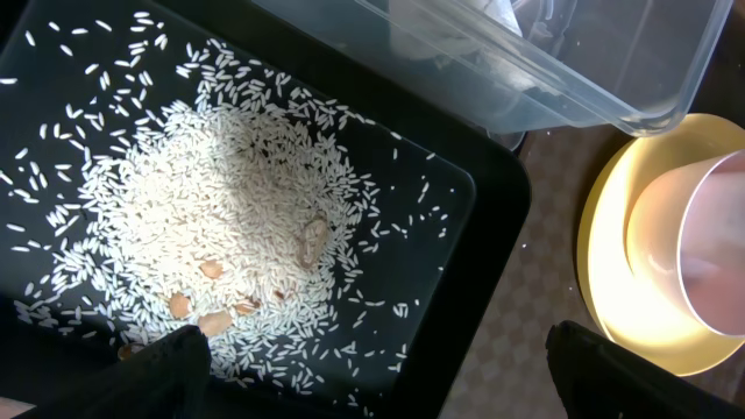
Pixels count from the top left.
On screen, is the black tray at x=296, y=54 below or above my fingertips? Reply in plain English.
In the image, the black tray at x=296, y=54 is above the fingertips.
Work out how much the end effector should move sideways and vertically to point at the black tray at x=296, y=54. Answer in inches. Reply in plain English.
To face the black tray head-on, the hand should translate 1.5 inches left and 2.3 inches up.
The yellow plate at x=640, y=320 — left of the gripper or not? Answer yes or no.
No
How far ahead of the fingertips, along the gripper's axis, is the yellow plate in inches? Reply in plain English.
The fingertips would draw even with the yellow plate after a forward move of 5.6 inches.
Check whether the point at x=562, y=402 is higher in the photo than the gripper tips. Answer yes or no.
No.
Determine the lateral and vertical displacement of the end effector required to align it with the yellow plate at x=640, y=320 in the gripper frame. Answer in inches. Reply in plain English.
In the end effector's frame, pointing the fingers straight at the yellow plate at x=640, y=320 calls for a shift of 7.8 inches right and 4.8 inches down.
